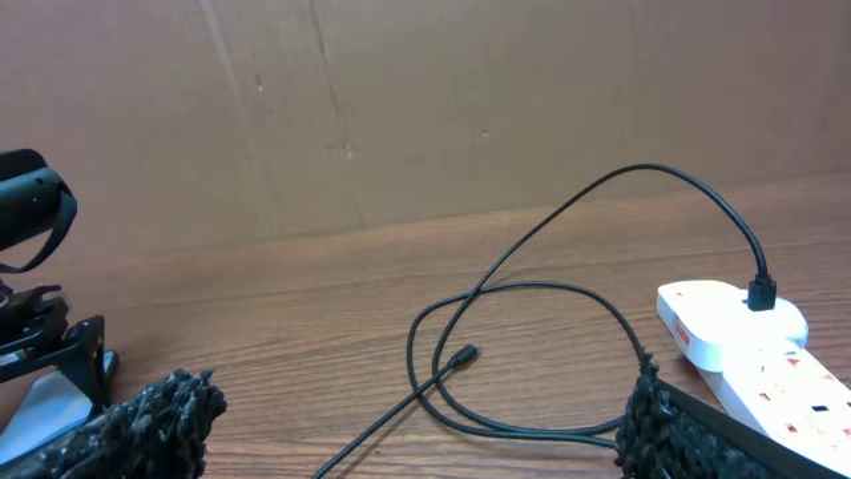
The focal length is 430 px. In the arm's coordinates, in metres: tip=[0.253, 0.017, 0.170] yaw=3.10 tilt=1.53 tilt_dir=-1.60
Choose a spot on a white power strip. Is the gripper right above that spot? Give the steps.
White power strip: pixel (781, 394)
Where the gripper would land: below the image
Gap right in the image ≈ 0.190 m
Gap up in the image ≈ 0.118 m
Image right, in the arm's axes = (cos(yaw), sin(yaw)) = (cos(3.10), sin(3.10)) = (-0.999, 0.042)
Image up, in the arm's axes = (-sin(yaw), cos(yaw)) = (-0.042, -0.999)
Move = gap right * image right + gap up * image up = 0.190 * (-0.999, 0.042) + 0.118 * (-0.042, -0.999) = (-0.195, -0.110) m
Goal = tip + move = (0.253, 0.017) + (-0.195, -0.110) = (0.058, -0.093) m
Length of the move = sqrt((-0.195)^2 + (-0.110)^2) = 0.224 m
Lined up (within 0.02 m)? 0.224 >= 0.02, so no
